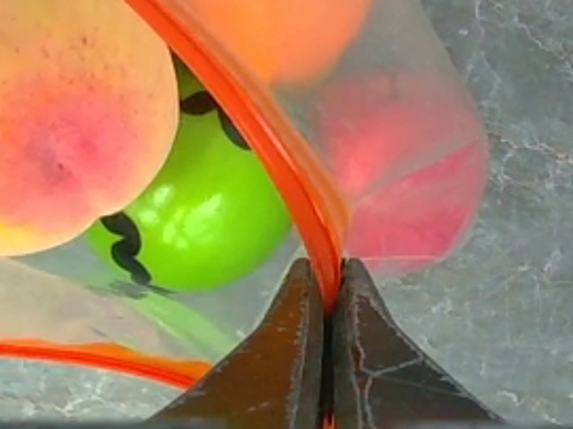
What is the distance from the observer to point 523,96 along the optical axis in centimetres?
39.6

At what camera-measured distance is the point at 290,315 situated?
0.115 meters

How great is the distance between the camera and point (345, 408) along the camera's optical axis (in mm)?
84

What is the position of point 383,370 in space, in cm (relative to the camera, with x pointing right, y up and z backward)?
(1.1, -1.8, -9.5)

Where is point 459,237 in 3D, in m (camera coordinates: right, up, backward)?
(0.084, -0.011, -0.395)

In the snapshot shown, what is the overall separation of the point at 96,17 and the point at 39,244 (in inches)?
2.25

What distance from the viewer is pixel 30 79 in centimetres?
19.2

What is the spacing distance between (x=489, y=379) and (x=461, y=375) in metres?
0.015

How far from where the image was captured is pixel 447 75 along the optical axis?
15.20 inches

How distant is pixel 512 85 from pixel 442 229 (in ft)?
0.255

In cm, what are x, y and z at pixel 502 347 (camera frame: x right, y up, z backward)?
(11.1, -6.8, -42.1)

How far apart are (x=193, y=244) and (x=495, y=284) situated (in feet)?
0.668

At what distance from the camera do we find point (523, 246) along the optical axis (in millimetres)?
412

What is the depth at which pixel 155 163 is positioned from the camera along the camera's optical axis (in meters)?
0.214

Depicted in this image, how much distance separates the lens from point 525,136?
0.400m

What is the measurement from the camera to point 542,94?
0.396 metres
